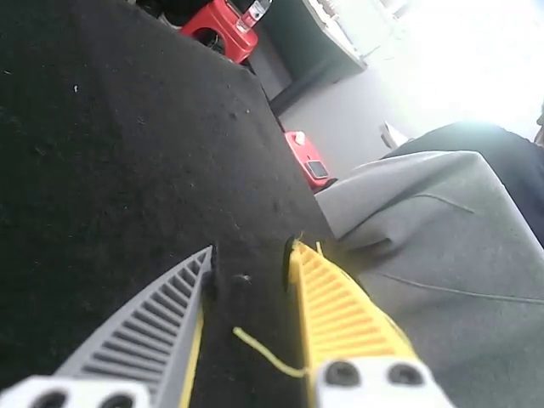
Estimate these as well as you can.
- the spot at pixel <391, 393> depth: 2.8 in.
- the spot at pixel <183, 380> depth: 3.6 in.
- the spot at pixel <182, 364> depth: 3.6 in.
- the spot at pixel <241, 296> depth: 11.8 in.
